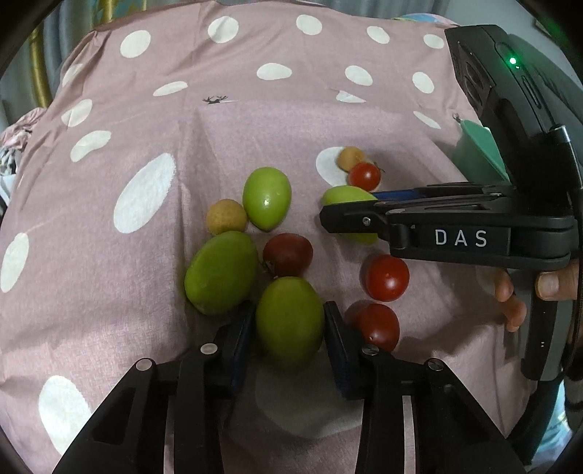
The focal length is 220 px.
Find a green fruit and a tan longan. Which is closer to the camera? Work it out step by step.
Green fruit: pixel (289, 321), depth ≈ 9.3 cm
Tan longan: pixel (225, 217), depth ≈ 13.1 cm
Depths: 9.3 < 13.1
Closer to the camera: green fruit
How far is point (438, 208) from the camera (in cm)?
6.6
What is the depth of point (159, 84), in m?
0.296
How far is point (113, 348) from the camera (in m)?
0.086
